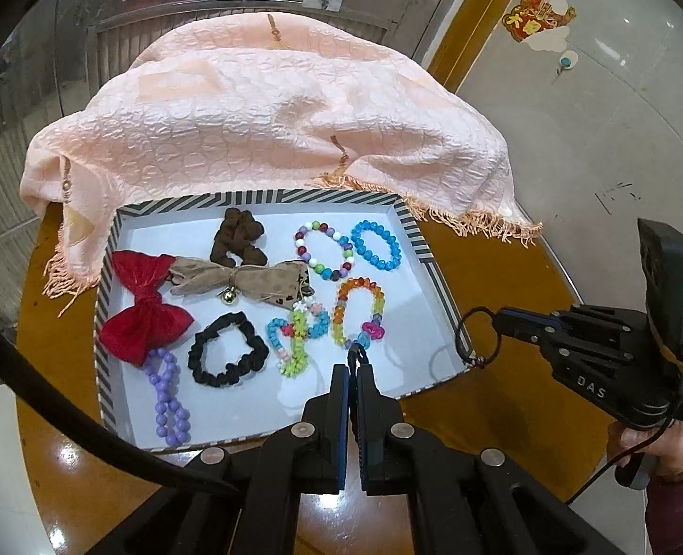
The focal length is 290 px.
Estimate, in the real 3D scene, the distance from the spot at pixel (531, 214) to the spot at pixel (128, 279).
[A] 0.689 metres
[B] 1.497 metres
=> A
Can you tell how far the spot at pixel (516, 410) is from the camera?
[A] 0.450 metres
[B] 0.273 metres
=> B
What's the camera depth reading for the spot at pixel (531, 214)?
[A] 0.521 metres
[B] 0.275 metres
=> A
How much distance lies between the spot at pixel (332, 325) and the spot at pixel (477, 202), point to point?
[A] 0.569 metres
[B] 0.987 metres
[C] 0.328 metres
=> C
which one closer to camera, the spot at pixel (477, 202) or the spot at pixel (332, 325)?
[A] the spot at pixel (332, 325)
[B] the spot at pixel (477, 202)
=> A
